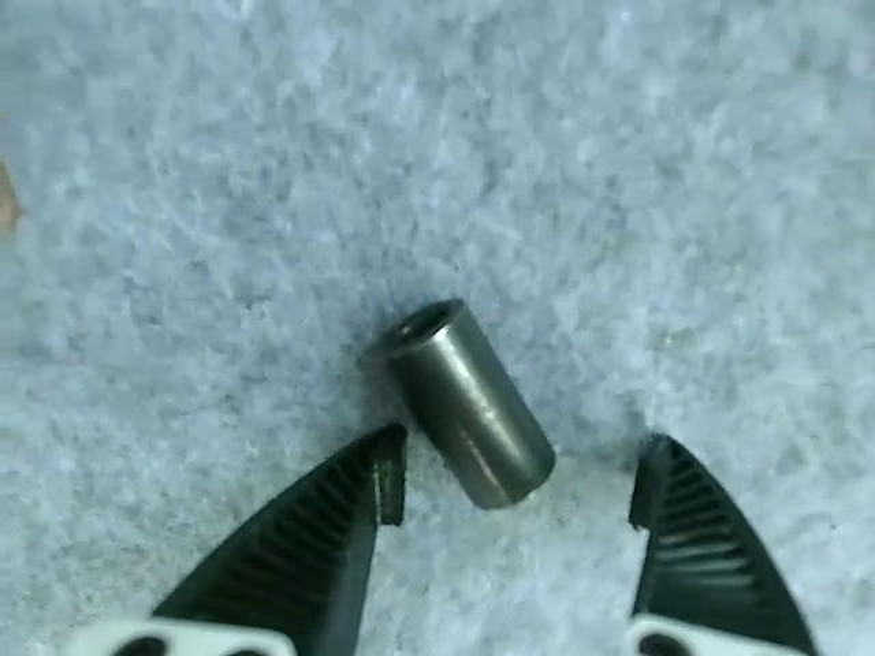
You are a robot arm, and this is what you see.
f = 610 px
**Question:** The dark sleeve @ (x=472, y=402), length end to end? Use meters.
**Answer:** 0.04

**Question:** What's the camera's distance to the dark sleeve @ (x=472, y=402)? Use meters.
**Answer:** 0.10

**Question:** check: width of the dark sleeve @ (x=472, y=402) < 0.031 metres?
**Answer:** Yes

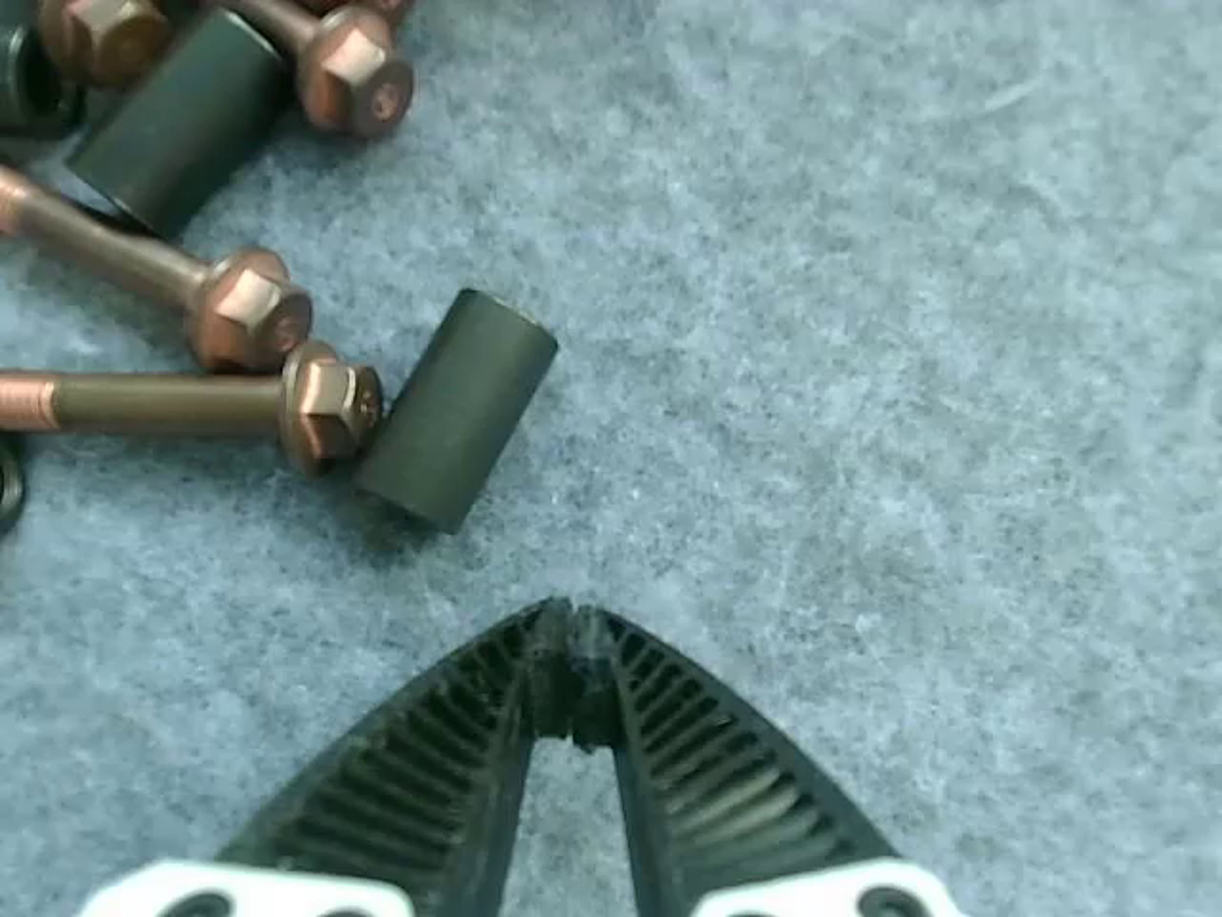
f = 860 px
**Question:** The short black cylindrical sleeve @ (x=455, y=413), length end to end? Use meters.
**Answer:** 0.03

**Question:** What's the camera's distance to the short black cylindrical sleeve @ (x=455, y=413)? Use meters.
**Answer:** 0.12

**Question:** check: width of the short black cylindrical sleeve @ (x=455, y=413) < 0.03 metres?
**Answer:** Yes

